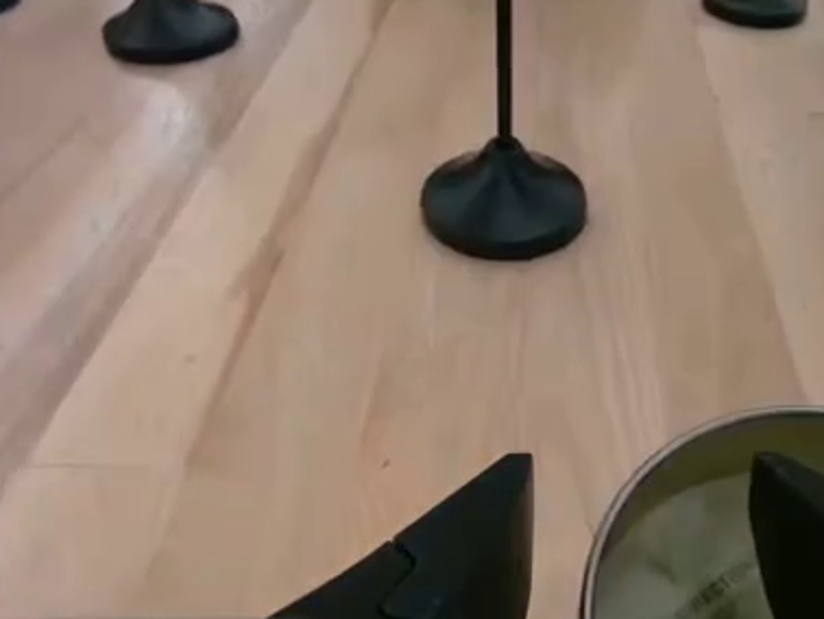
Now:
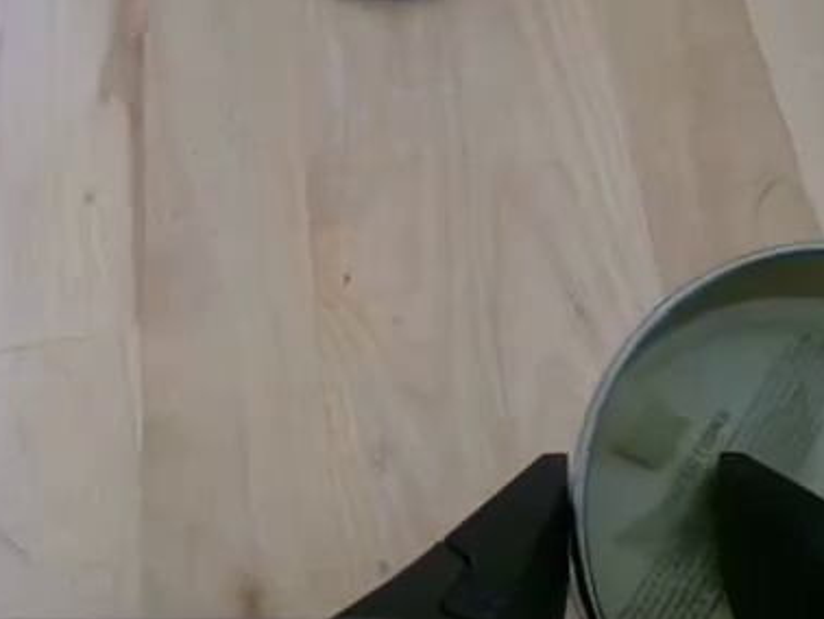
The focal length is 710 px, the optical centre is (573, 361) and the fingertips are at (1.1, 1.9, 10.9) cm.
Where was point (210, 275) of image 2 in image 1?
[267, 437]
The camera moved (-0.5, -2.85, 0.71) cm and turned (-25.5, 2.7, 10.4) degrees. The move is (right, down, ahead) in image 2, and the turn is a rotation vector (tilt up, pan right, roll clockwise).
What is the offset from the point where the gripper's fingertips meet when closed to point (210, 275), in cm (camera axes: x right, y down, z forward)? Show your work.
Match in image 1: (267, 437)
Lens distortion: small
With the camera's turn undone = (267, 437) rotated by (25.5, -2.7, -10.4) degrees = (204, 174)
Shift in y = 174 - 275 = -101 px
Pixels from centre = 174 - 361 = -187 px
Depth = (focal length × move down - pixels from centre × move ahead) / shift = (710 × (-2.85) - (-187) × 0.71) / (-101) = (-2023.5 - (-132.77)) / (-101) = -1890.73 / (-101) = 18.7 cm
Right of the camera = (x - centre x) × depth / focal length = (210 - 573) × 18.7 / 710 = -9.6 cm
Down from the camera = (y - centre y) × depth / focal length = (275 - 361) × 18.7 / 710 = -2.3 cm
From the fingertips = (right, down, depth) - fingertips = (-9.6, -2.3, 18.7) - (1.1, 1.9, 10.9) = (-10.7, -4.2, 7.8) cm
Is that point where the fingertips would close? no
